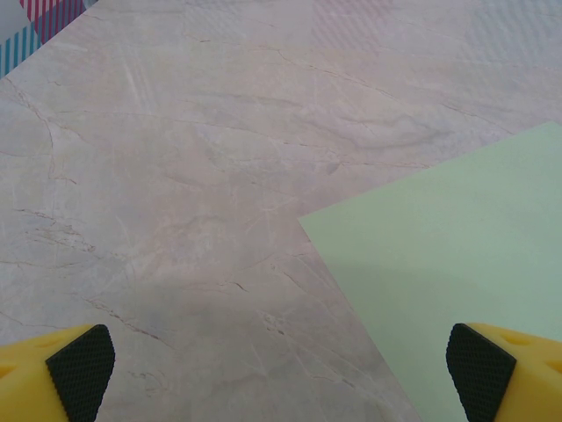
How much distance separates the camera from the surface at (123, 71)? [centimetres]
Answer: 26.5 cm, roughly.
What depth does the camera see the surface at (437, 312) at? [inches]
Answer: I'd estimate 5.9 in.
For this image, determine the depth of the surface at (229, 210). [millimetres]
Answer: That's 183 mm.
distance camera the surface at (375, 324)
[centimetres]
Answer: Close to 14.6 cm.
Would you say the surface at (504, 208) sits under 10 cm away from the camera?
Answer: no
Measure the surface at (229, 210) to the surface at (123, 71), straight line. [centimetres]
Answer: About 16.5 cm, straight-line.
